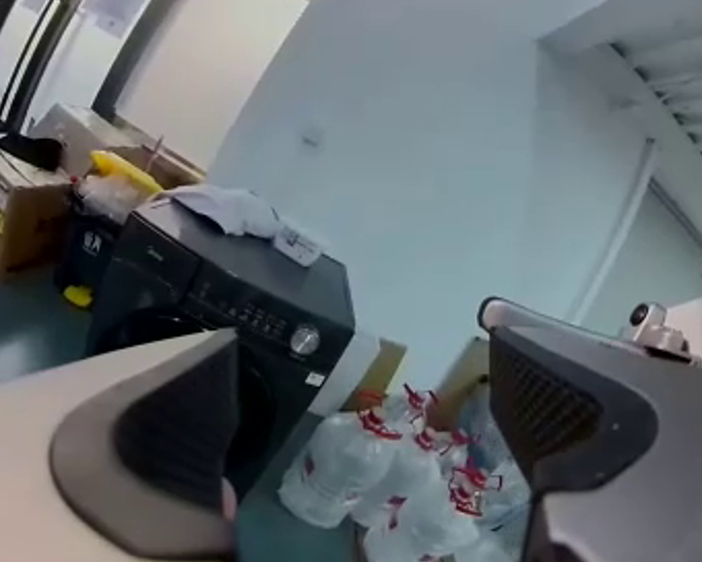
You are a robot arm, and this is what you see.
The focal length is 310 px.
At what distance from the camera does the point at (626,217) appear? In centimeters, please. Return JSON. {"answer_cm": 161.8}
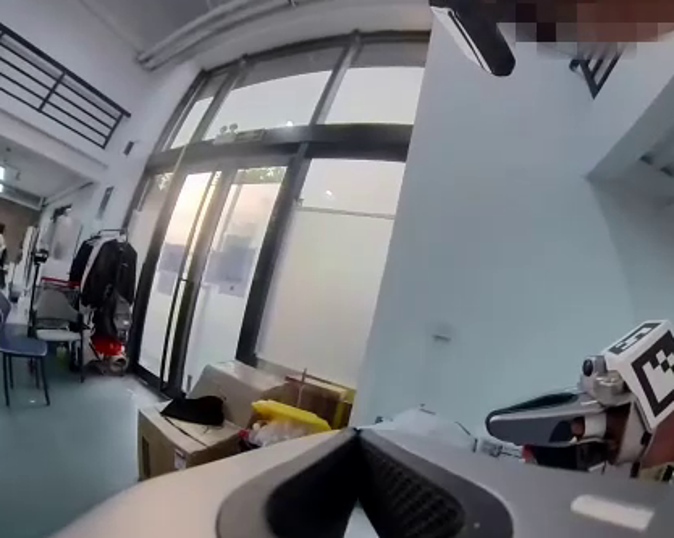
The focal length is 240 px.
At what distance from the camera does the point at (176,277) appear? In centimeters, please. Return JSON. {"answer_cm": 215.9}
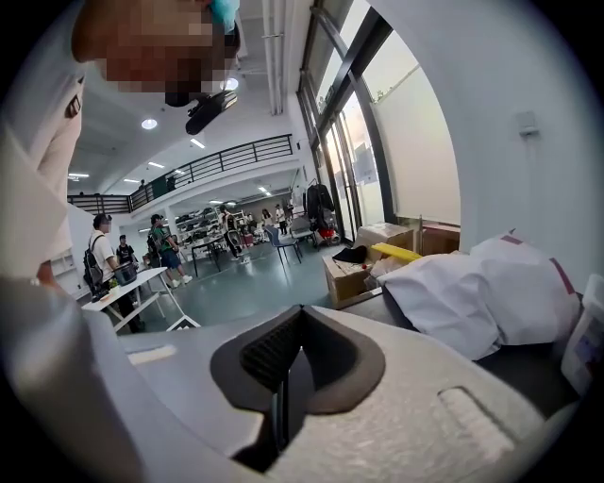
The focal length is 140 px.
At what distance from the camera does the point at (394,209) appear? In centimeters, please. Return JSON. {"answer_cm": 135.0}
